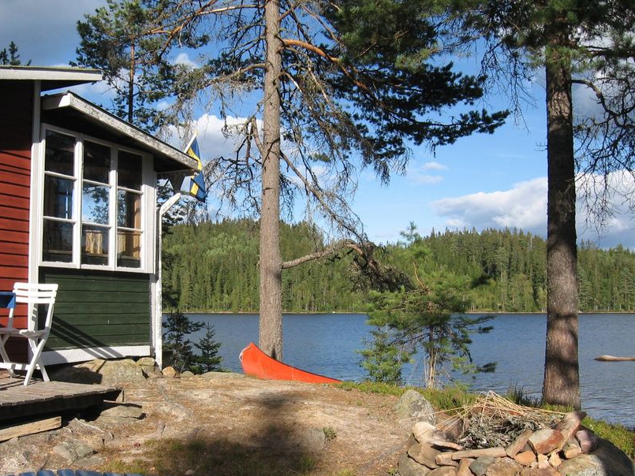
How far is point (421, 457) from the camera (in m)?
5.559
